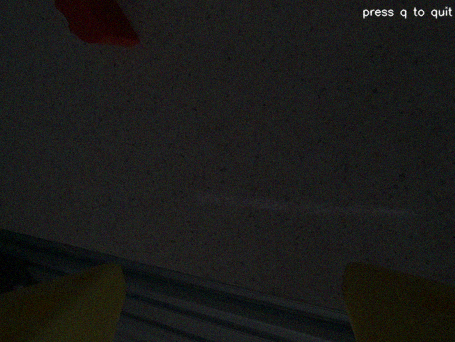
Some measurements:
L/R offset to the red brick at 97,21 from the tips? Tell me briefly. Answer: For the red brick at 97,21: 81 millimetres left.
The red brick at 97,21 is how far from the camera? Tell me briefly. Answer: 166 millimetres or so.
